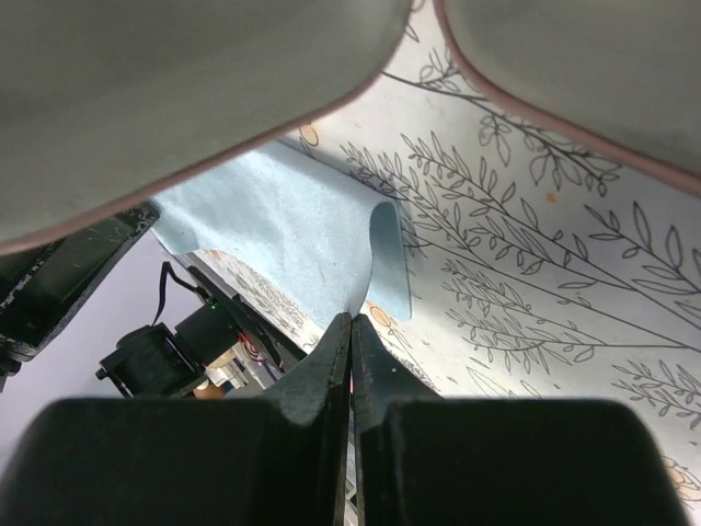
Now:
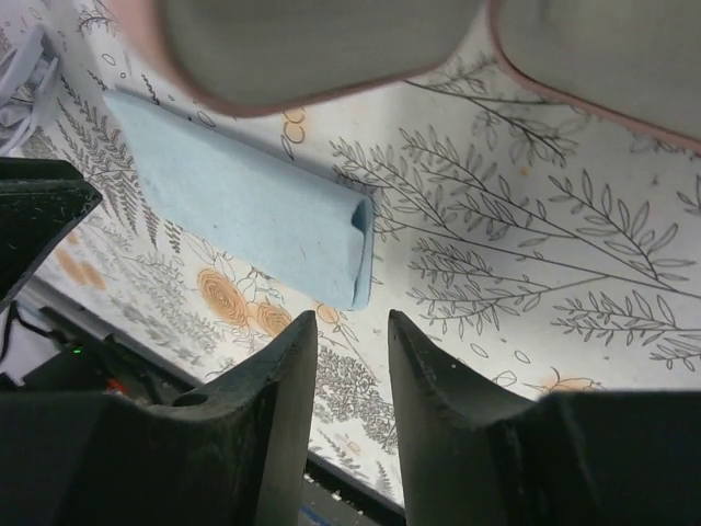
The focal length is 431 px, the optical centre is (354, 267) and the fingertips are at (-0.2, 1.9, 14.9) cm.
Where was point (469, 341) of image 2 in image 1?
[518, 377]
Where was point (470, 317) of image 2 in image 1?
[515, 352]
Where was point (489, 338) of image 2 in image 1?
[539, 379]
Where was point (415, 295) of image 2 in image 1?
[455, 317]
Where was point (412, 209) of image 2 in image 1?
[433, 227]
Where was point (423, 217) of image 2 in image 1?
[445, 237]
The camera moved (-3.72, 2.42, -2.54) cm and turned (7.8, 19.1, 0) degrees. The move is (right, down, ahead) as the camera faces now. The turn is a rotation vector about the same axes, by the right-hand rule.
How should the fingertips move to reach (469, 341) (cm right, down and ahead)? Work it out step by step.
Match in image 1: (518, 377)
Lens distortion: small
Without the rotation = (518, 377) rotated by (-7.8, -19.1, 0) degrees = (370, 433)
Parallax in x = 370 − 469 = -99 px
Pixels from centre = 370 − 354 = 16 px
Depth = (focal length × move right − pixels from centre × move ahead) ÷ parallax = (431 × (-3.72) − 16 × (-2.54)) ÷ (-99) = (-1603.32 − (-40.64)) ÷ (-99) = -1562.68 ÷ (-99) = 15.8 cm
Right of the camera = (x − centre x) × depth ÷ focal length = (469 − 354) × 15.8 ÷ 431 = 4.2 cm
Down from the camera = (y − centre y) × depth ÷ focal length = (341 − 267) × 15.8 ÷ 431 = 2.7 cm
From the fingertips = (right, down, depth) − fingertips = (4.2, 2.7, 15.8) − (-0.2, 1.9, 14.9) = (4.4, 0.8, 0.9) cm
Would closing now pinch that exact spot? maybe
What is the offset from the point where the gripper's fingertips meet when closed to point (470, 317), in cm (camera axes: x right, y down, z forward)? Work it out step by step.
Match in image 1: (515, 352)
Lens distortion: small
Without the rotation = (515, 352) rotated by (-7.8, -19.1, 0) degrees = (367, 408)
Parallax in x = 367 − 470 = -103 px
Pixels from centre = 367 − 354 = 13 px
Depth = (focal length × move right − pixels from centre × move ahead) ÷ parallax = (431 × (-3.72) − 13 × (-2.54)) ÷ (-103) = (-1603.32 − (-33.02)) ÷ (-103) = -1570.3 ÷ (-103) = 15.2 cm
Right of the camera = (x − centre x) × depth ÷ focal length = (470 − 354) × 15.2 ÷ 431 = 4.1 cm
Down from the camera = (y − centre y) × depth ÷ focal length = (317 − 267) × 15.2 ÷ 431 = 1.8 cm
From the fingertips = (right, down, depth) − fingertips = (4.1, 1.8, 15.2) − (-0.2, 1.9, 14.9) = (4.3, -0.1, 0.3) cm
Would closing now pinch that exact spot? maybe
